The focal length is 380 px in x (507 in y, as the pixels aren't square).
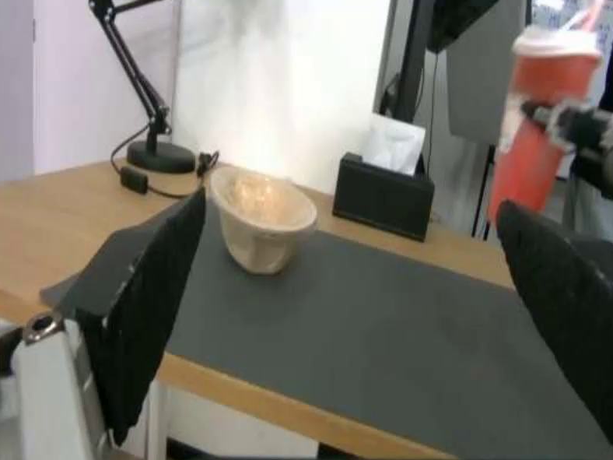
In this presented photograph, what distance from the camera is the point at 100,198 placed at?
2.020 ft

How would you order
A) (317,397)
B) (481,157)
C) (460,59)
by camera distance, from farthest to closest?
(481,157) → (460,59) → (317,397)

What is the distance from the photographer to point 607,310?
82mm

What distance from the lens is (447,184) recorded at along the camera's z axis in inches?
116.28

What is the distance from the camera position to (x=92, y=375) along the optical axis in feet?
0.258

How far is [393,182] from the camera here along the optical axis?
29.54 inches

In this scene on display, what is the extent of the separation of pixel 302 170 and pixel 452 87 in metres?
1.403

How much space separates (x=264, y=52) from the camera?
36.49 inches

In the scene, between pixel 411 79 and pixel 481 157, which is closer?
pixel 411 79

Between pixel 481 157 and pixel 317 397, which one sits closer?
pixel 317 397

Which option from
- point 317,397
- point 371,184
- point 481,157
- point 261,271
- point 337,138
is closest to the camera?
point 317,397

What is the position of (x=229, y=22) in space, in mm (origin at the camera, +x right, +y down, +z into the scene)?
(-192, -386, 932)

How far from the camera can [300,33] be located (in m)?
0.902

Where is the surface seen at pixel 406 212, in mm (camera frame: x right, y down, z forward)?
(200, -28, 755)

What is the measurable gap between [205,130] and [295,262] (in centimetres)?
55.0

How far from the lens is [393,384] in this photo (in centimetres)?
37.2

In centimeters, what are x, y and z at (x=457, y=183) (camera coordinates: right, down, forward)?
(118.9, -27.9, 293.2)

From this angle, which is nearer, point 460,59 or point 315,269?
point 315,269

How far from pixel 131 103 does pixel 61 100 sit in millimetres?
207

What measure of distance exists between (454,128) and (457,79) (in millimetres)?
209

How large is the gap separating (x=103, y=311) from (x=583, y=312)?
0.358 ft

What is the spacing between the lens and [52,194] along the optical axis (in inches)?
23.20

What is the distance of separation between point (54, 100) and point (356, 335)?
1012mm
